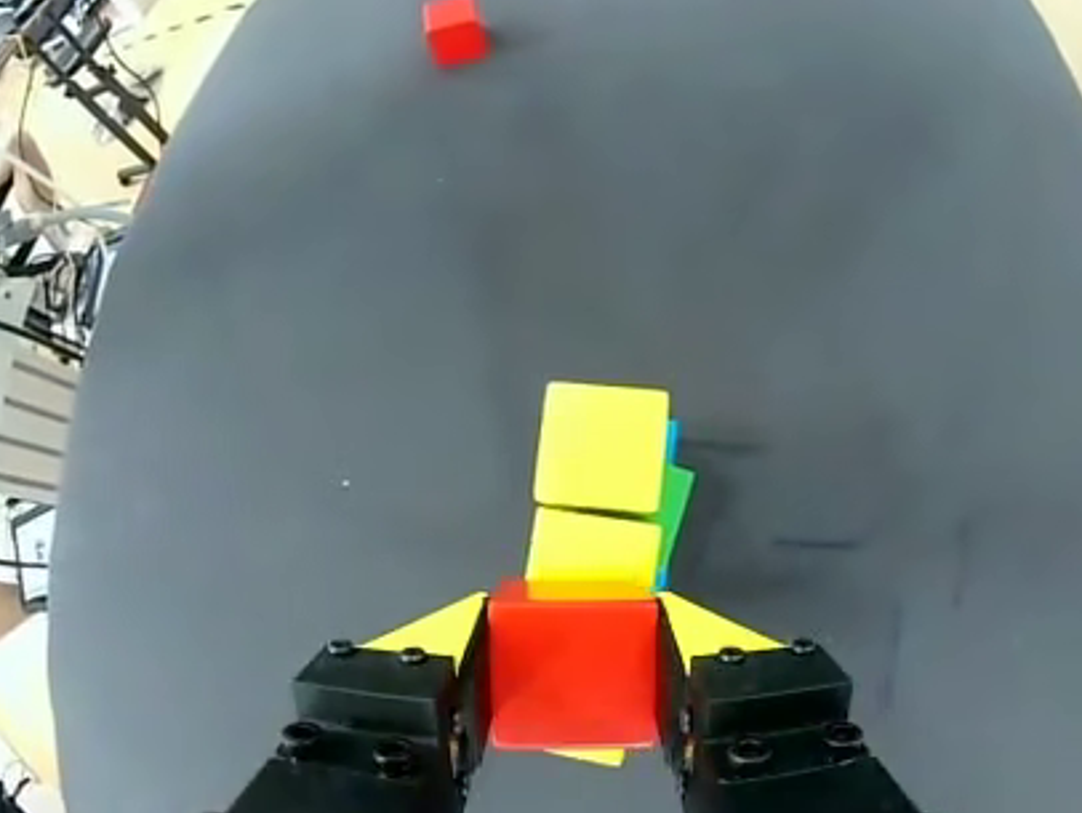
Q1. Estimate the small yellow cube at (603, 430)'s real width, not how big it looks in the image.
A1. Approximately 3.0 cm.

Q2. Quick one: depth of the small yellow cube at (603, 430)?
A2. The camera is 13.6 cm from the small yellow cube at (603, 430).

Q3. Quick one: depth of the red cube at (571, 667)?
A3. Its depth is about 9.6 cm.

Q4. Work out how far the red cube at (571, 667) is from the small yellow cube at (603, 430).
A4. I get 5.8 cm.

